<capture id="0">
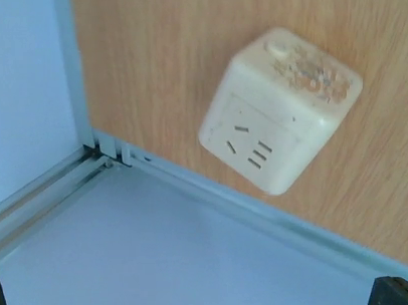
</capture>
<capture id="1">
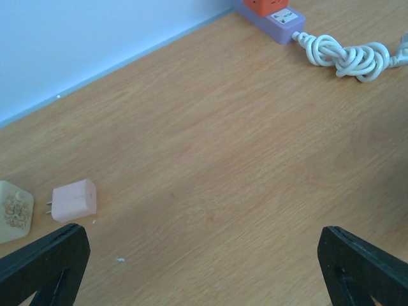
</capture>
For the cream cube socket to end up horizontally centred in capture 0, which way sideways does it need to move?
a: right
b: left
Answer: b
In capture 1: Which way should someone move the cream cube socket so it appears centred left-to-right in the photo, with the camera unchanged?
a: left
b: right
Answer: b
